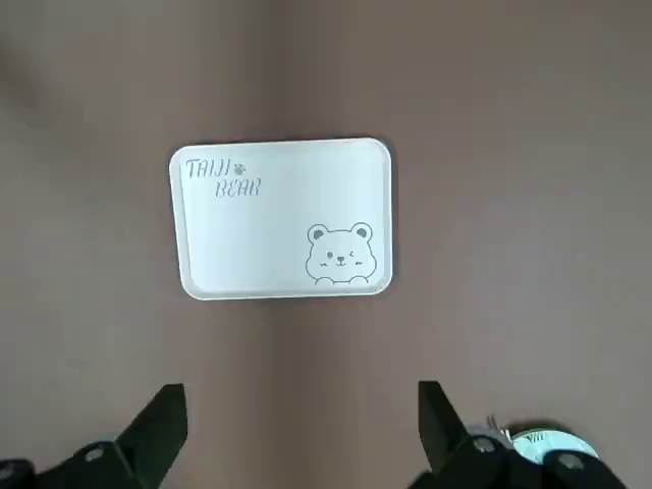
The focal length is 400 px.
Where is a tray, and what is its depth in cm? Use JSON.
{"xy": [288, 218], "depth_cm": 56.3}
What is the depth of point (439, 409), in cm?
11.6
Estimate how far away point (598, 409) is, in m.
0.60
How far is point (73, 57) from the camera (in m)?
0.53
